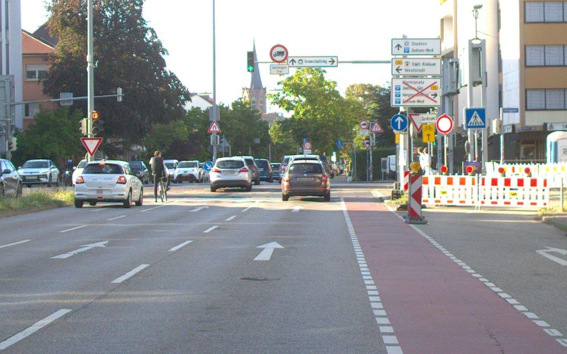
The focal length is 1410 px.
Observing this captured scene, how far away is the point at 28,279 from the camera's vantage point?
17.6 metres

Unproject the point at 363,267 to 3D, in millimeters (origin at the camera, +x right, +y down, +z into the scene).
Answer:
(1120, 1270, 19846)

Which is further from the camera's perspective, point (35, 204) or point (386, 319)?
point (35, 204)

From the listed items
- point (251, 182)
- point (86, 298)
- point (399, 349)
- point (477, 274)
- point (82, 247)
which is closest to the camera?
point (399, 349)

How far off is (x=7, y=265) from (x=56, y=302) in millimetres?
5348

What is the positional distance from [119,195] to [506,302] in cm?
2948

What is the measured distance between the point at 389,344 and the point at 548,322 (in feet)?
7.82

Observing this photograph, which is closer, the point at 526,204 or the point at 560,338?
the point at 560,338

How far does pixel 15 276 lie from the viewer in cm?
1804

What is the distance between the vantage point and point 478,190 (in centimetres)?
4348

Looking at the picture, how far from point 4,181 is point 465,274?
31144 millimetres

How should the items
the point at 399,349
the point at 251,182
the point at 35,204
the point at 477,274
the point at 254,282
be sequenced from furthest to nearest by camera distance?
the point at 251,182, the point at 35,204, the point at 477,274, the point at 254,282, the point at 399,349

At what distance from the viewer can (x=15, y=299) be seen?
15237 mm

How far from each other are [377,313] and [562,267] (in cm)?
761

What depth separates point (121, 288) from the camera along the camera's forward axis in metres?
16.5

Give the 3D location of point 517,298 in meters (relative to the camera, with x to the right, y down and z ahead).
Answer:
(2.60, 1.34, 15.72)

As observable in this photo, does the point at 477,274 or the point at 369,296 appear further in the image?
the point at 477,274

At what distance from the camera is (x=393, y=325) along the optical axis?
1304 centimetres

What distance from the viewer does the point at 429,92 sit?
5424cm

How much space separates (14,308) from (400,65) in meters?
40.7

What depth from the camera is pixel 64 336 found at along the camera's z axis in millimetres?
11959

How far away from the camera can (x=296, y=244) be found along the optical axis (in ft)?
82.3

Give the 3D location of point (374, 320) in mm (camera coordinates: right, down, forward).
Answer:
(861, 1346, 13349)
